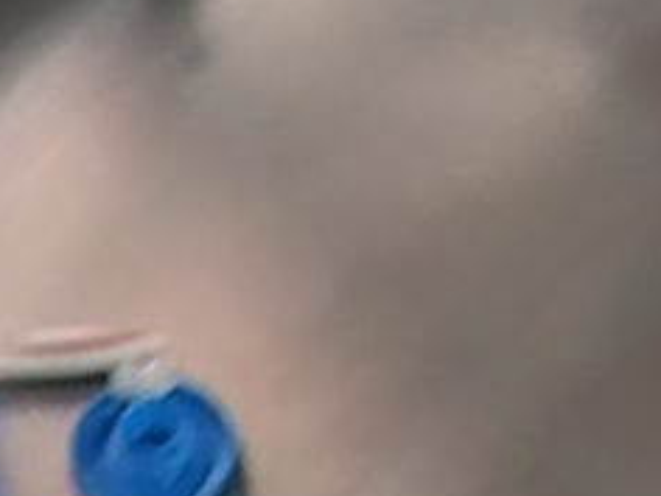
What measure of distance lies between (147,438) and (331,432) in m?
0.11

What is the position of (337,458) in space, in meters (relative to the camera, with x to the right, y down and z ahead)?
(0.003, 0.082, 0.722)

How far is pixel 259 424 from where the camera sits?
28.63 inches

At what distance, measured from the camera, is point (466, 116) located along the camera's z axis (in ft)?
2.62

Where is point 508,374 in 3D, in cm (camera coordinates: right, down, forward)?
(6.8, 4.8, 70.4)

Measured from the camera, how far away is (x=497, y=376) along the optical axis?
2.315 feet

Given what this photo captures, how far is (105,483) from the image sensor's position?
0.62m

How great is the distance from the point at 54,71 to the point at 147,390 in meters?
0.25

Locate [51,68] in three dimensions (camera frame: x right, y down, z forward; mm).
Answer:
(-125, -80, 826)

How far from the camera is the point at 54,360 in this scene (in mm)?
638

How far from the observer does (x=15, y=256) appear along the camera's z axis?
0.81 m

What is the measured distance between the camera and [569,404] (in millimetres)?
695

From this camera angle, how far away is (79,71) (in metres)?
0.82

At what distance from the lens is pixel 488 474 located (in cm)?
70.6
